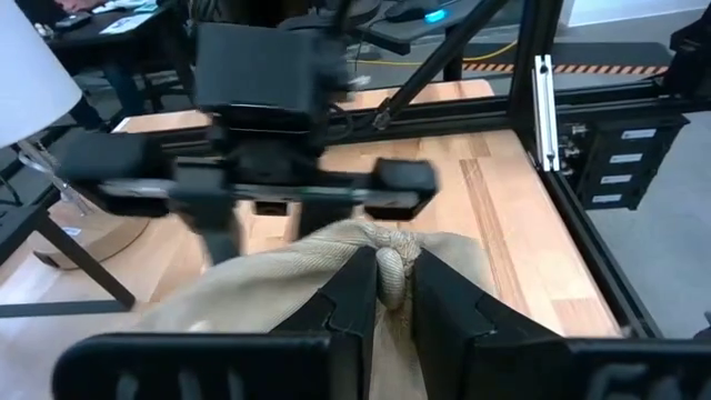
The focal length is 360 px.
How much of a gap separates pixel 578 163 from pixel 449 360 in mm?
630

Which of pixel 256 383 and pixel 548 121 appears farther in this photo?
pixel 548 121

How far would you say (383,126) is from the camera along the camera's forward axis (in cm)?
56.7

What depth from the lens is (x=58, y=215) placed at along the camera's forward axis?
0.49 meters

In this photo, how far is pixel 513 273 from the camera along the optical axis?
37.2 cm

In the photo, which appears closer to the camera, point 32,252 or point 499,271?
point 499,271

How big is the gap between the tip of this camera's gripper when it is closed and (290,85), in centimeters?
8.5

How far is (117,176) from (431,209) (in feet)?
1.17

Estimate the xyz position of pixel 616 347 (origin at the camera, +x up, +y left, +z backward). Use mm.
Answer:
(-14, -25, -34)

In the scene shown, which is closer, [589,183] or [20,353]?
[20,353]

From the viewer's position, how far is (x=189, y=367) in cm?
3.5

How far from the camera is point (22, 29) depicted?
0.35 meters

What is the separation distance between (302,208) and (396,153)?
38.6 centimetres

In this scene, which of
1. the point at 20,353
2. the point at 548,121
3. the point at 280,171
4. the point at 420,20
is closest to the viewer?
the point at 280,171

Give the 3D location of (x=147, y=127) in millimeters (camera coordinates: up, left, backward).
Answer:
(154, 427, -720)

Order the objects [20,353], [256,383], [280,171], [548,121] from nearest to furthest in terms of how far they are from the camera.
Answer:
[256,383] < [280,171] < [20,353] < [548,121]

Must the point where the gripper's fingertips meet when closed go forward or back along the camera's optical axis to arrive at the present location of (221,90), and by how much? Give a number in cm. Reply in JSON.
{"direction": "forward", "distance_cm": 3.2}

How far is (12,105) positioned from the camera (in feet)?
1.11

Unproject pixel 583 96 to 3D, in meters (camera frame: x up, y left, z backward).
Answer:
(0.170, -0.356, -0.563)

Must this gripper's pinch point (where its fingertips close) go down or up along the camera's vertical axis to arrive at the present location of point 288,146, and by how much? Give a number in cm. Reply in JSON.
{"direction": "up", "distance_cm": 4.9}

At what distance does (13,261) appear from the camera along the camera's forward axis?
48.4 centimetres

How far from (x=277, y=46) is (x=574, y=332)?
336 mm

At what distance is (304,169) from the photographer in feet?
0.62

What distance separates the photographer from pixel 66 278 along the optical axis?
0.45 meters

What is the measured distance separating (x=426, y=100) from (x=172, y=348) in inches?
25.79

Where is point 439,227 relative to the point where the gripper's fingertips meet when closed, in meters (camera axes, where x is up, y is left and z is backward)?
(-0.009, -0.087, -0.324)

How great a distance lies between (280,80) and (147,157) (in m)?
0.08
